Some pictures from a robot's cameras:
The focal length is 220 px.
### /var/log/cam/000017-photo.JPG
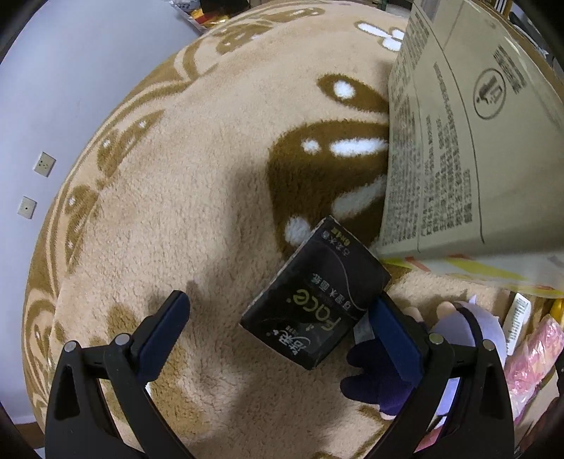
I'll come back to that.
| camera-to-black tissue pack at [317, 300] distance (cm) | 9 |
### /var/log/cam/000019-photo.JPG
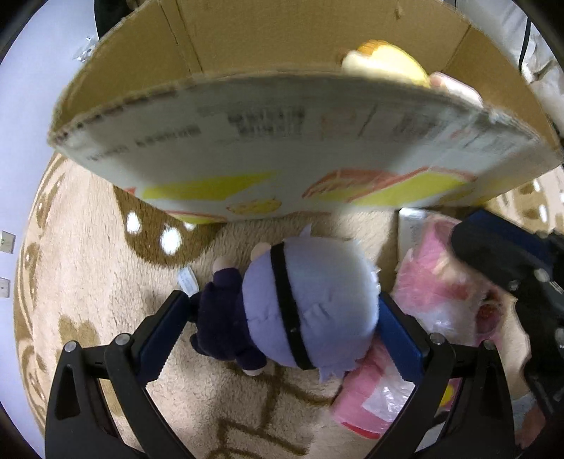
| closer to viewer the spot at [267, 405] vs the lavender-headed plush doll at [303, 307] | lavender-headed plush doll at [303, 307] |
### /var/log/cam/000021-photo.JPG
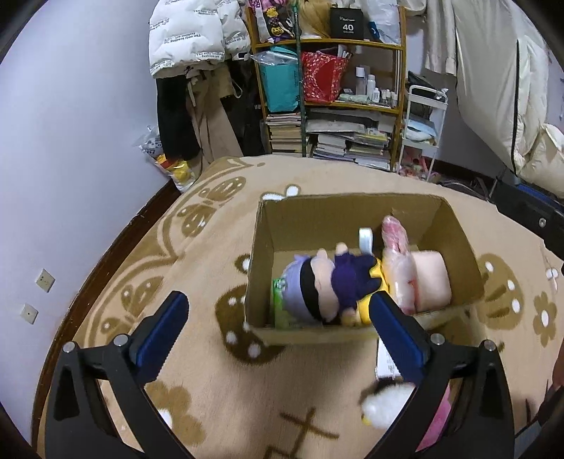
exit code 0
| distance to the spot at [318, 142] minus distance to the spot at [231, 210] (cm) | 64 |
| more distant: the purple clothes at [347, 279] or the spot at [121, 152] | spot at [121, 152] |
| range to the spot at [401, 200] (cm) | 23 |
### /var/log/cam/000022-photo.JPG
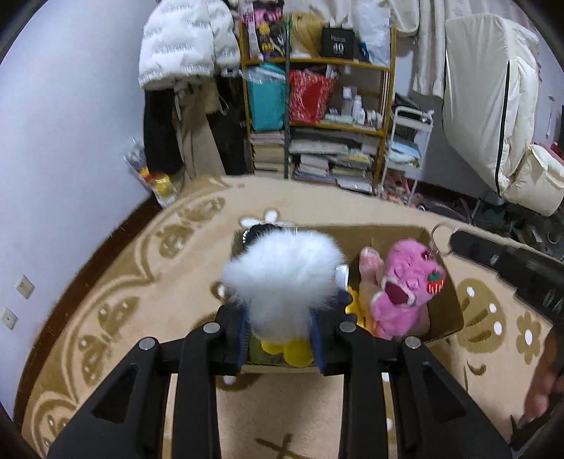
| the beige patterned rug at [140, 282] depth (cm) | 33 |
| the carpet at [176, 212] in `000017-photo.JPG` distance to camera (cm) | 13 |
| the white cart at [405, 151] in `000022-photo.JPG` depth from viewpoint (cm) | 88 |
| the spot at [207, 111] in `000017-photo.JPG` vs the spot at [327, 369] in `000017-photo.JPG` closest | spot at [327, 369] in `000017-photo.JPG` |
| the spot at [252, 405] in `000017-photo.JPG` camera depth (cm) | 10 |
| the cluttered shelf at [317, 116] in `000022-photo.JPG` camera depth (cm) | 91 |
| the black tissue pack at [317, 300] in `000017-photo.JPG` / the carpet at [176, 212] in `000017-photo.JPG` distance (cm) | 10 |
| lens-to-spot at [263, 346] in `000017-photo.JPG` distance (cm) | 11 |
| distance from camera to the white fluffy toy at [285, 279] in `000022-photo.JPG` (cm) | 8 |
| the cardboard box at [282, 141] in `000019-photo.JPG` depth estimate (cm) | 5 |
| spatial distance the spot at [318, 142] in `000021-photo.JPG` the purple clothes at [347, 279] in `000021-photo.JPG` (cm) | 101 |
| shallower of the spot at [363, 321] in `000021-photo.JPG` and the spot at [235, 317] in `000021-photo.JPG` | spot at [363, 321] in `000021-photo.JPG` |
